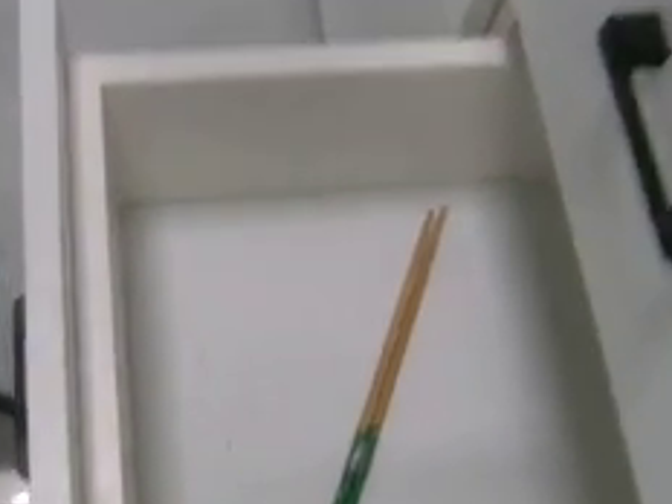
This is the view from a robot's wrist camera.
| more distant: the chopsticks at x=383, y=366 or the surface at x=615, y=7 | The chopsticks at x=383, y=366. |
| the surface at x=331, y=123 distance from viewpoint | 545 millimetres. |
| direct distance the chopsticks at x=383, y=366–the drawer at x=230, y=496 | 123 millimetres. |
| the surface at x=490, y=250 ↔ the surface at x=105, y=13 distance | 679 millimetres. |
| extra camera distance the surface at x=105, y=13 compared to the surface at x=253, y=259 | 513 millimetres. |
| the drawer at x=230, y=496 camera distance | 539 millimetres. |
